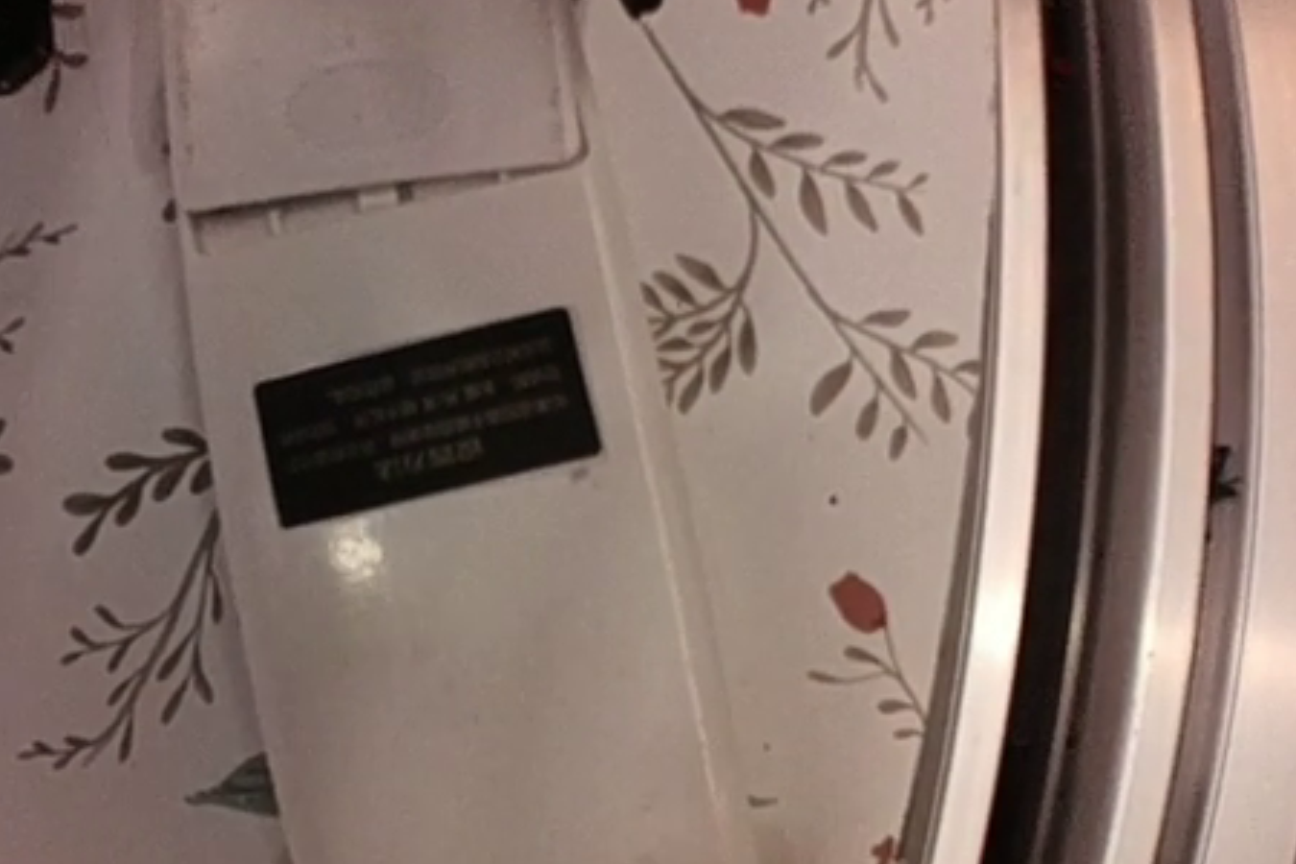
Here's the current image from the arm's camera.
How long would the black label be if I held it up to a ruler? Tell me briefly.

Maybe 3.6 cm.

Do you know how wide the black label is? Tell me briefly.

1.6 cm wide.

